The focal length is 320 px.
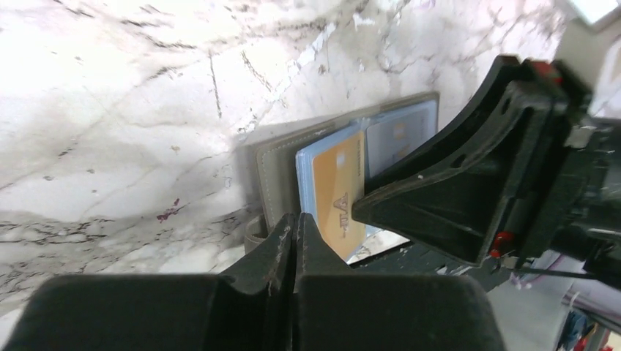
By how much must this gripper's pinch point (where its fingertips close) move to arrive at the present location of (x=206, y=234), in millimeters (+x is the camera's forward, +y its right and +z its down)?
(28, -52, 12)

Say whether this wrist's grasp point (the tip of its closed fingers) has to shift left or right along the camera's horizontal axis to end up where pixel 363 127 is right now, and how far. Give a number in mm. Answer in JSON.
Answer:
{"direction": "right", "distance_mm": 40}

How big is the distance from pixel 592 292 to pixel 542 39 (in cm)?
59.0

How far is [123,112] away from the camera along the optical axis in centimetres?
13.8

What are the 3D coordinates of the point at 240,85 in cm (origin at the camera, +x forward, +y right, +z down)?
(16.3, -3.8, -4.8)

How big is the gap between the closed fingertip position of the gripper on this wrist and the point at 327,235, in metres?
0.052

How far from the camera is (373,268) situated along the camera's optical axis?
0.276 metres

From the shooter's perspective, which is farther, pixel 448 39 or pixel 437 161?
pixel 448 39

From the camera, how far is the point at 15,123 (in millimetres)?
120

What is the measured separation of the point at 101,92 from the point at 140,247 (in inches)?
2.99

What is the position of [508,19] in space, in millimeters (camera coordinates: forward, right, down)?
(277, 172, -141)

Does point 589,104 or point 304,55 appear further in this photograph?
point 304,55

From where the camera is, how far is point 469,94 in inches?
10.89

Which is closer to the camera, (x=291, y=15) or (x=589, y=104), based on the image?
(x=589, y=104)

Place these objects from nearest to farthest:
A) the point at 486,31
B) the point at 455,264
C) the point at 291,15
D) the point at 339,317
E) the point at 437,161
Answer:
the point at 339,317 → the point at 291,15 → the point at 437,161 → the point at 486,31 → the point at 455,264

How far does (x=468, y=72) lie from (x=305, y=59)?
163mm

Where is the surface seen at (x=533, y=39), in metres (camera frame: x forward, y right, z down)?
(0.309, 0.217, -0.138)

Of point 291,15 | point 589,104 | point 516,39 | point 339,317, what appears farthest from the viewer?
point 516,39

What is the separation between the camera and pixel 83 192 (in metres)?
0.139

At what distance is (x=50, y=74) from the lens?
121 millimetres

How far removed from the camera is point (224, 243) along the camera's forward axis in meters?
0.185

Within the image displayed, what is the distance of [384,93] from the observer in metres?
0.220

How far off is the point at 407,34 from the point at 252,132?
0.130 meters

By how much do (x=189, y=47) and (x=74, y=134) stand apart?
0.061 metres

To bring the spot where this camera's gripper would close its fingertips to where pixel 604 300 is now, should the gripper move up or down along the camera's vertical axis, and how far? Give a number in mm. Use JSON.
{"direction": "down", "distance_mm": 222}

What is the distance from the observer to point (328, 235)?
197mm

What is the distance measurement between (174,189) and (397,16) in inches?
6.88
